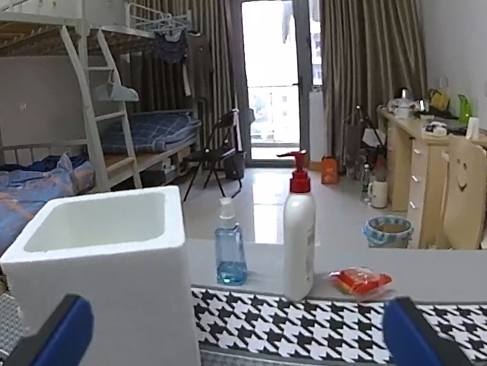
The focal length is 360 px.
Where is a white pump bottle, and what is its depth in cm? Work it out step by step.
Location: (299, 232)
Opposite edges: (296, 152), (300, 299)
Size in the image = √((300 - 296)² + (299 - 152)²) = 147 px
True size ≈ 19.7 cm
Depth = focal length × true size / size in the image = 360 × 19.7 / 147 = 48.2 cm
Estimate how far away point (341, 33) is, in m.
3.408
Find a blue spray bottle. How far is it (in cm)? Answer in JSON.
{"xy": [229, 246], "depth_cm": 51.3}
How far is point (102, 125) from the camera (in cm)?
367.3
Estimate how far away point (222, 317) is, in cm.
44.8
